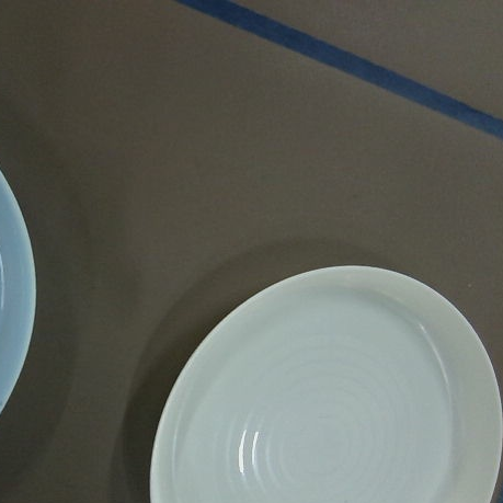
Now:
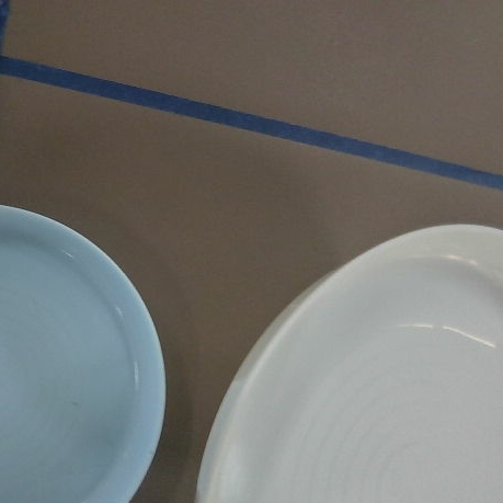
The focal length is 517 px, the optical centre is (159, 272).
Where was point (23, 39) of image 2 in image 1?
out of view
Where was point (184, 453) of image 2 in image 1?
[62, 421]
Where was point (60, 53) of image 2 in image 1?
out of view
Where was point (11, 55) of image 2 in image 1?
out of view
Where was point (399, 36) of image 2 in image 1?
out of view
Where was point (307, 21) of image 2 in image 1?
out of view
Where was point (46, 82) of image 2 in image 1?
out of view
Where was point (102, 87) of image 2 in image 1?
out of view
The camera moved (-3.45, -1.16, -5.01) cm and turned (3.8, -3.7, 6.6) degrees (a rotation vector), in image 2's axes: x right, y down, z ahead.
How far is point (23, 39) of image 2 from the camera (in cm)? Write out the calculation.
In image 1: out of view, so can't triangulate
Depth by eye ≈ 27.3 cm
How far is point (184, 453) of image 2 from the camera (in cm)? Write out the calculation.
In image 1: (62, 421)
Lens distortion: small
With the camera's turn undone = (62, 421) rotated by (-3.8, 3.7, -6.6) degrees = (114, 466)
Disparity in x = 114 − 184 = -70 px
Pixels from centre = 114 − 159 = -45 px
Depth = (focal length × move right − pixels from centre × move ahead) ÷ disparity = (517 × (-3.45) − (-45) × (-5.01)) ÷ (-70) = (-1783.65 − 225.45) ÷ (-70) = -2009.1 ÷ (-70) = 28.7 cm
